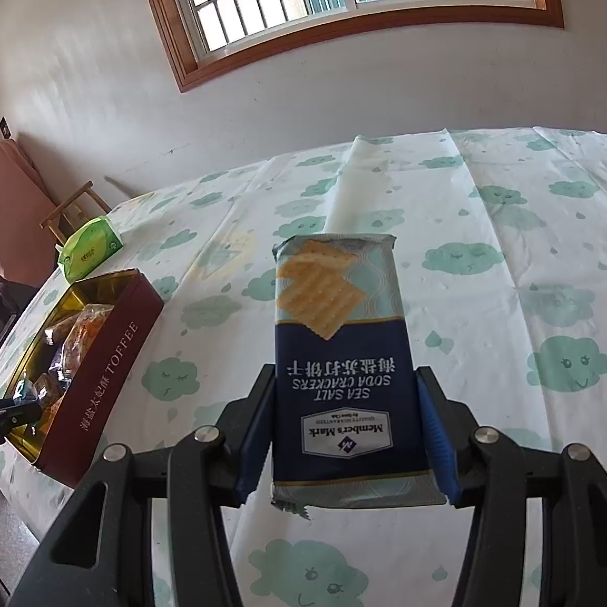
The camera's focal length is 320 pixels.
Would you mind estimating how wide the blue snack packet is?
about 4.9cm
Depth estimate for the blue snack packet, please.
about 10.0cm
